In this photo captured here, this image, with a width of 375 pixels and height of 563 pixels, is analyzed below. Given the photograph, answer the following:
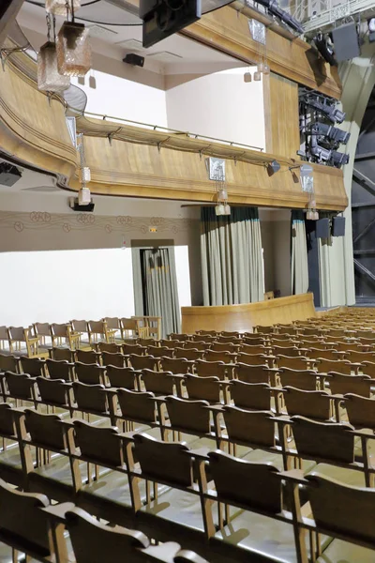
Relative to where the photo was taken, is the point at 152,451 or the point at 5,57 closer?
the point at 152,451

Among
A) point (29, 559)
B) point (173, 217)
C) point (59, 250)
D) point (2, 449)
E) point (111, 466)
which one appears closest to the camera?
point (29, 559)

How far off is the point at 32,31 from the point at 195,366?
7.46 meters

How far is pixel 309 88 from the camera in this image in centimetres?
1398

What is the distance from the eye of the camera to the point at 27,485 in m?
3.12

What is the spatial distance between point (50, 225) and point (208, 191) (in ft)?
10.5

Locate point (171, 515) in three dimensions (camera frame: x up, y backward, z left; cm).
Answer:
(-118, -254, 8)

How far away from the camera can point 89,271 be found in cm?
972

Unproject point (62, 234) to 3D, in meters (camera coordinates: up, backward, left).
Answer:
(0.87, -9.28, 2.30)

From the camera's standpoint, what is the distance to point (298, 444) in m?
2.83

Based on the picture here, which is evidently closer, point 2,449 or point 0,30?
point 0,30

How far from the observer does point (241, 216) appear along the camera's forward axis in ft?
39.6

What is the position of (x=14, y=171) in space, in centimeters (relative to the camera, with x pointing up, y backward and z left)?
(136, -625, 214)

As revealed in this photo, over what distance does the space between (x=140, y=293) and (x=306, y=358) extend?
5.88m

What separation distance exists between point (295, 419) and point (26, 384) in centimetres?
244

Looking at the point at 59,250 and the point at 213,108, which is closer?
the point at 59,250

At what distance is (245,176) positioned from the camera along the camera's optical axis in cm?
1106

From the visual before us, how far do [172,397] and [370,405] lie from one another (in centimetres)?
130

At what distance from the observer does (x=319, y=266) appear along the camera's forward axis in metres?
14.6

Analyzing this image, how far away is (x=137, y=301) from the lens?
34.8ft

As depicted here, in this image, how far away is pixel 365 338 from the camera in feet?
24.6

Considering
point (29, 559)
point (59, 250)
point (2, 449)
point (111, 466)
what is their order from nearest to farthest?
point (29, 559), point (111, 466), point (2, 449), point (59, 250)

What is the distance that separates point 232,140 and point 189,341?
21.1 feet
